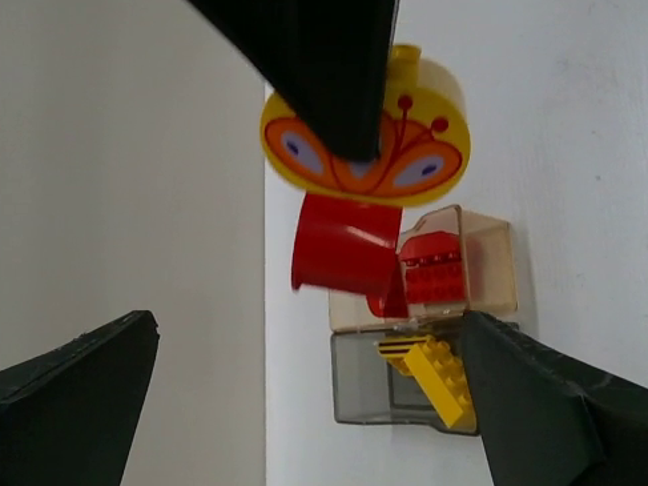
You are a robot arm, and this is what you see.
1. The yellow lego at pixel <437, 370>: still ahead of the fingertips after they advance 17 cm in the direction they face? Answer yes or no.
No
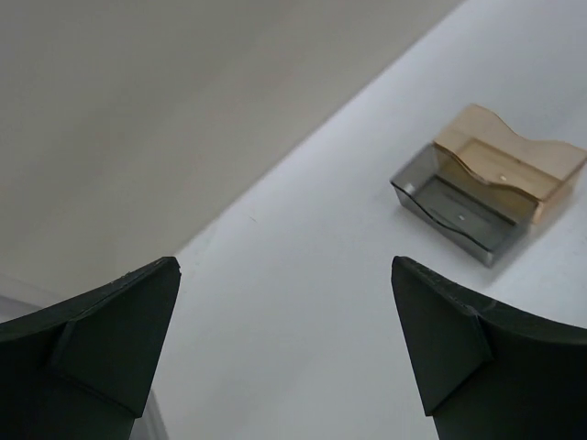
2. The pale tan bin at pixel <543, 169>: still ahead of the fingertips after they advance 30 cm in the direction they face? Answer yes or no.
No
